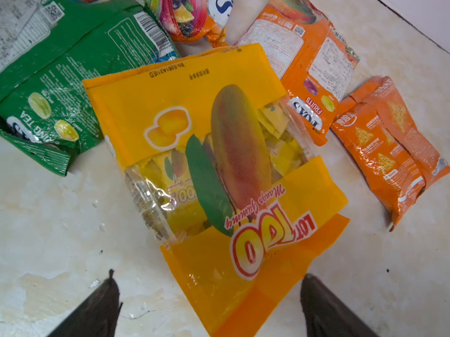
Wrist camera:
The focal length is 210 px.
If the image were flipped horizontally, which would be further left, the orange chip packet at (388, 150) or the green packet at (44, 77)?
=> The orange chip packet.
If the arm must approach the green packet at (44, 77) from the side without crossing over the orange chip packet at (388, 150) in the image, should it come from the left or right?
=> Left.
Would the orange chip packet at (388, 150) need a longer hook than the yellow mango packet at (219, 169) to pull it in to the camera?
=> Yes.
